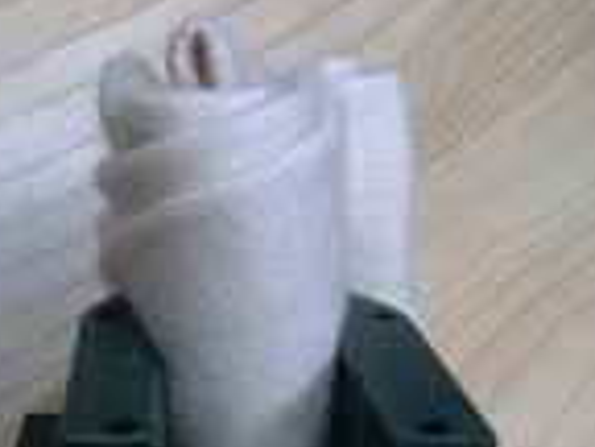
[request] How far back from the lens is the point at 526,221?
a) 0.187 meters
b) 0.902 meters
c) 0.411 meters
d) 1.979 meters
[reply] a
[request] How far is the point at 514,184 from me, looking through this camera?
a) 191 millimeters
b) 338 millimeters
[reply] a
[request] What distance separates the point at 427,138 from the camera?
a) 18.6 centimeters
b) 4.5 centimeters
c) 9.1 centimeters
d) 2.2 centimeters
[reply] a
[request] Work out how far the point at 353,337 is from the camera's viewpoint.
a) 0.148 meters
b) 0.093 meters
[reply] b
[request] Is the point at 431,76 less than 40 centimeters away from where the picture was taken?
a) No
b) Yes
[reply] b
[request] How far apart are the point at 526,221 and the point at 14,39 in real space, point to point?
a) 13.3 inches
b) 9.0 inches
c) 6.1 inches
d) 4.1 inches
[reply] d
